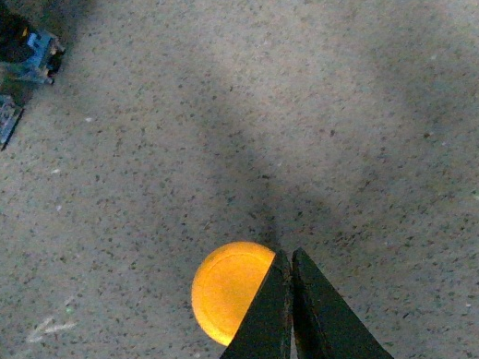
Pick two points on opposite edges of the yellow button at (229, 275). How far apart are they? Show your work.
True size: about 3.4 cm
Edges: (202, 328), (247, 242)
Apparent size = sqrt((247 - 202)^2 + (328 - 242)^2) = 97 px
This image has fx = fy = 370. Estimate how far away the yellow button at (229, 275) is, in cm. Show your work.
Depth = focal length * true size / apparent size = 370 * 3.4 / 97 = 13.0 cm
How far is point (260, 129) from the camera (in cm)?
23.1
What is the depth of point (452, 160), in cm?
20.6
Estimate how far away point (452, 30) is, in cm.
23.1
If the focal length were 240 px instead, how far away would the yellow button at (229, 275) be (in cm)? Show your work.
Depth = focal length * true size / apparent size = 240 * 3.4 / 97 = 8.4 cm
